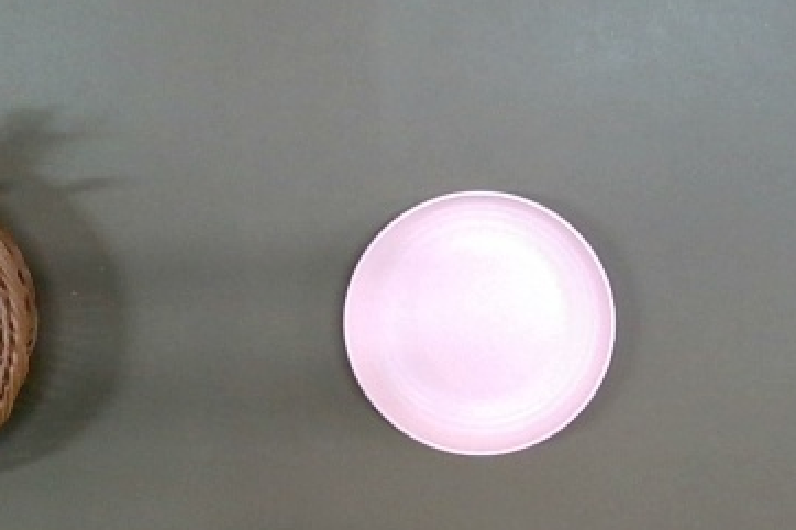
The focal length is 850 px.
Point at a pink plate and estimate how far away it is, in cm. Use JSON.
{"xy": [478, 304], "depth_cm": 63.2}
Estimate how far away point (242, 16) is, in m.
0.61
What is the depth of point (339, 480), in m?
0.66
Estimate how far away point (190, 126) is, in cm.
61.9
